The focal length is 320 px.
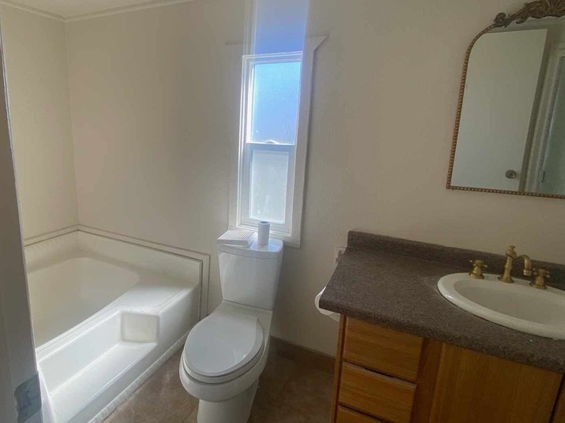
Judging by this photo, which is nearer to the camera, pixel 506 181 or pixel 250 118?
pixel 506 181

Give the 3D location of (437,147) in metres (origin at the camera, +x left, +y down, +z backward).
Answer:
(-0.70, -0.31, -1.61)

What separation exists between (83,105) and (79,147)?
13.2 inches

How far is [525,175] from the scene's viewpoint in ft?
5.01

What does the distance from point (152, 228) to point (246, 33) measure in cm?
146

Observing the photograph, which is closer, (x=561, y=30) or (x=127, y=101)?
(x=561, y=30)

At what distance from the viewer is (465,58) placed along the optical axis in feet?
4.90

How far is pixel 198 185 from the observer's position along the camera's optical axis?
2043 mm

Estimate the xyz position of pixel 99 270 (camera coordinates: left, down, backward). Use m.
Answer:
(1.44, 0.46, -2.33)

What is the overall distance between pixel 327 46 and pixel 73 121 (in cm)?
200

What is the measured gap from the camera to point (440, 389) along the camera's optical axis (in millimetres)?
1260

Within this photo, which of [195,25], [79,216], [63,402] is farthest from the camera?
[79,216]

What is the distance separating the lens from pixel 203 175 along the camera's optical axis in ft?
6.62

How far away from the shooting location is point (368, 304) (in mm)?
1272

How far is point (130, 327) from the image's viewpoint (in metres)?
1.80

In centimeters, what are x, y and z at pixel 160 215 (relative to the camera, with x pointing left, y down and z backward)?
(90, 3, -220)

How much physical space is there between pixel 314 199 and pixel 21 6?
2.31 meters

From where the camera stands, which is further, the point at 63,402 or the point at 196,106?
the point at 196,106

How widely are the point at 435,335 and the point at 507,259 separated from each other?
0.54m

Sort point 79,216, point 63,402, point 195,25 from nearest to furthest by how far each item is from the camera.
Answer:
point 63,402 < point 195,25 < point 79,216

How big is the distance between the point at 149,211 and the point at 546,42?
2.28 m

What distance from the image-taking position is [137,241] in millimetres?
2316

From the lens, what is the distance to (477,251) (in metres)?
1.64
